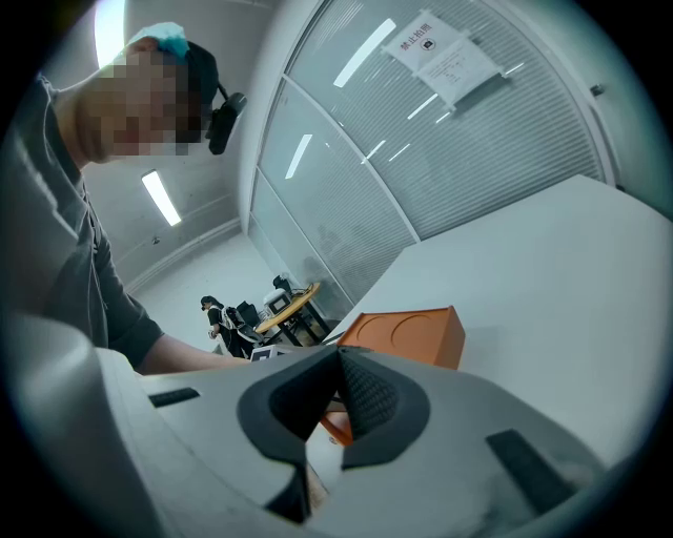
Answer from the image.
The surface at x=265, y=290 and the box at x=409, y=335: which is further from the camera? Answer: The surface at x=265, y=290.
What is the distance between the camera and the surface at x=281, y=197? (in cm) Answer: About 166.5 centimeters.
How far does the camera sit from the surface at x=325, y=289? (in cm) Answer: About 216.6 centimeters.
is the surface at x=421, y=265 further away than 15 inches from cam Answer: Yes.
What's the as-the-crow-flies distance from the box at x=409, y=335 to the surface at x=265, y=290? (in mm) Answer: About 3766 millimeters.
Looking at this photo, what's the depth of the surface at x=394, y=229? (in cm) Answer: About 98.9 centimeters.
